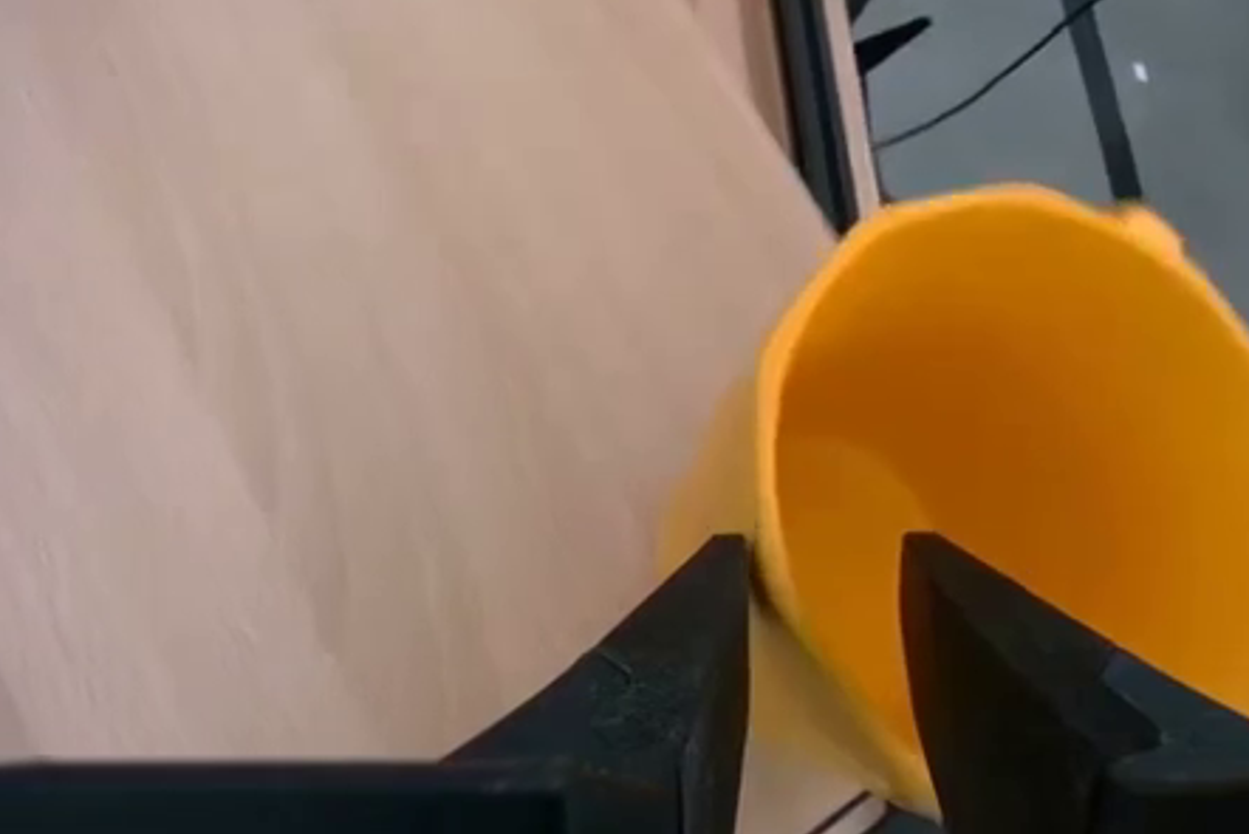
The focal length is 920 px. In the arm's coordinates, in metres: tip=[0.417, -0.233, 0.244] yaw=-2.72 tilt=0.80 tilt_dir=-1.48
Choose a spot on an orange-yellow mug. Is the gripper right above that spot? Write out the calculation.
Orange-yellow mug: pixel (1015, 394)
Going straight down, the gripper lands at: (652, 663)
Offset right in the image ≈ 0.046 m
Offset up in the image ≈ 0.039 m
Image right, in the arm's axes = (cos(yaw), sin(yaw)) = (cos(-2.72), sin(-2.72)) = (-0.912, -0.409)
Image up, in the arm's axes = (-sin(yaw), cos(yaw)) = (0.409, -0.912)
Move = offset right · image right + offset up · image up = 0.046 · (-0.912, -0.409) + 0.039 · (0.409, -0.912) = (-0.026, -0.054) m
Target = tip + move = (0.417, -0.233) + (-0.026, -0.054) = (0.391, -0.287) m
Distance to move = √((-0.026)² + (-0.054)²) = 0.060 m
Lined up (within 0.02 m)? 0.060 ≥ 0.02, so no
